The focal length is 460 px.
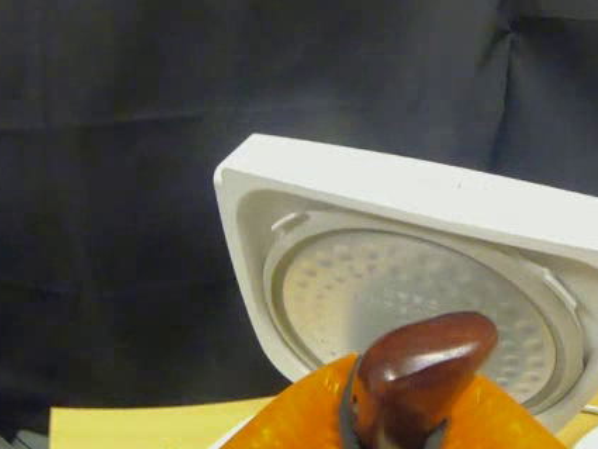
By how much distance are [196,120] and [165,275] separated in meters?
0.376

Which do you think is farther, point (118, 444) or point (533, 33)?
point (533, 33)

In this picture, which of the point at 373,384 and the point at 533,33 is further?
the point at 533,33

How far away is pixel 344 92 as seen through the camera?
86.7 centimetres

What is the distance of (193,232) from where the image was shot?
91.9 cm

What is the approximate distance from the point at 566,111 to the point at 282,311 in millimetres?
497

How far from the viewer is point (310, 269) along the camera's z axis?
0.250m

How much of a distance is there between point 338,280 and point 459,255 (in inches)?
3.01

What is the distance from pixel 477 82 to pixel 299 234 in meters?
0.619

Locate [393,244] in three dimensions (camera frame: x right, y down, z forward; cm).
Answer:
(4.4, 1.1, 20.9)

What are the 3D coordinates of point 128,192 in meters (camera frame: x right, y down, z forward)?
(-0.341, -0.062, 0.851)

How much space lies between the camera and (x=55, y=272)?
2.896 feet

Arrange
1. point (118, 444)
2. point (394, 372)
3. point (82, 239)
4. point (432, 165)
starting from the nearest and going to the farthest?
point (394, 372) < point (432, 165) < point (118, 444) < point (82, 239)

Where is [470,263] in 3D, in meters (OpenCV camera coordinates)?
(0.075, 0.021, 0.190)

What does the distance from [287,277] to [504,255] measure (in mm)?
128

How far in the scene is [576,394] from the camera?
193mm

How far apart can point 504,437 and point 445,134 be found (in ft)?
2.325

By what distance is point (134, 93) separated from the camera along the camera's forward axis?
777mm

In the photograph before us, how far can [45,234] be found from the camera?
33.43 inches

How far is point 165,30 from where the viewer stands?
2.421 feet

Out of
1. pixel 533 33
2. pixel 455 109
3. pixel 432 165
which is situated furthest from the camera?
pixel 455 109

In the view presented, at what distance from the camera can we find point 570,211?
0.531ft

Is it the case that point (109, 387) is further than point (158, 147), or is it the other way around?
point (109, 387)
